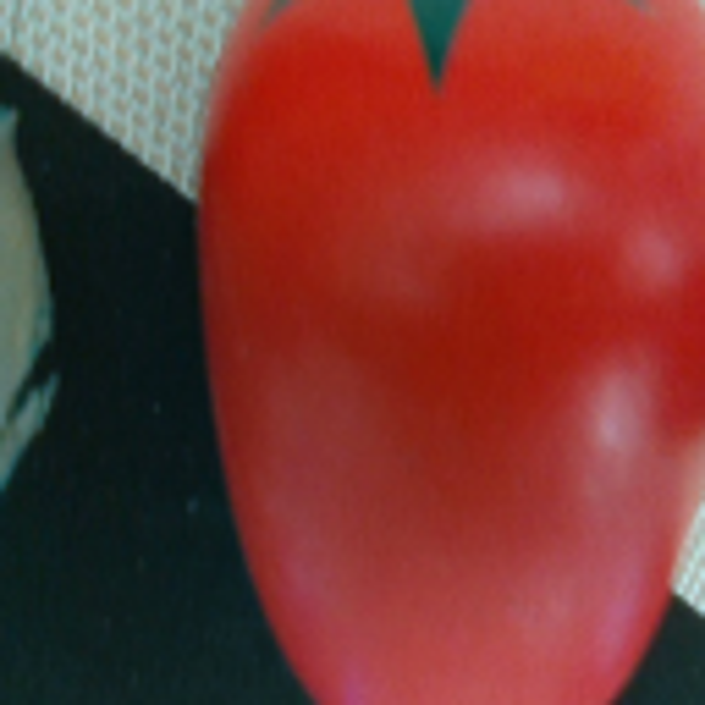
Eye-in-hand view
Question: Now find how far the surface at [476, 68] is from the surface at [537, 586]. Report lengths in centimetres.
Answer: 3.5 cm.

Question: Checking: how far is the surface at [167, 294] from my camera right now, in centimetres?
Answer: 8.9 cm.

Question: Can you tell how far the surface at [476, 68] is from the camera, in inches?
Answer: 2.0 in.

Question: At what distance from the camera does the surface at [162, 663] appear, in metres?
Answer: 0.114 m.

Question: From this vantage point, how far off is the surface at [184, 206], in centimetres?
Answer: 8.5 cm.

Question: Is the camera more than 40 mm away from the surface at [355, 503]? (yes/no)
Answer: Yes.

